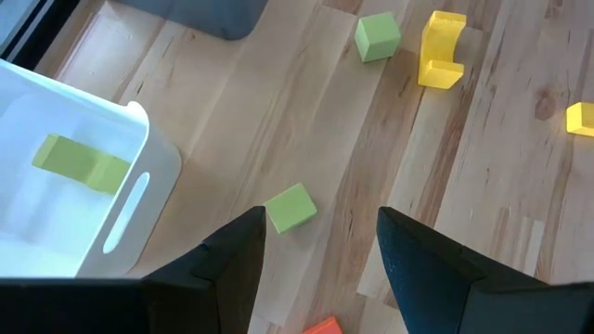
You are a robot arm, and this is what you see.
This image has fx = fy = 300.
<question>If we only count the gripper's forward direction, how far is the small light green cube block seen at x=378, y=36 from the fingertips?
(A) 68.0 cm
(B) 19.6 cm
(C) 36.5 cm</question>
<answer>(B)</answer>
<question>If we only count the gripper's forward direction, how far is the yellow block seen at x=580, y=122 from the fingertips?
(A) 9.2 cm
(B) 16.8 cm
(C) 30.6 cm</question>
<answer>(B)</answer>
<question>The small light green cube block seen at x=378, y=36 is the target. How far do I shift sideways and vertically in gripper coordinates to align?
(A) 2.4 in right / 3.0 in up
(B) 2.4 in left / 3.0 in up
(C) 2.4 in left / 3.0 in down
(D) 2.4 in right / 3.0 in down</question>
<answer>(A)</answer>
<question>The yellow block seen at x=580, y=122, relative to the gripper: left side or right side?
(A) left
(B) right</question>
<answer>(B)</answer>
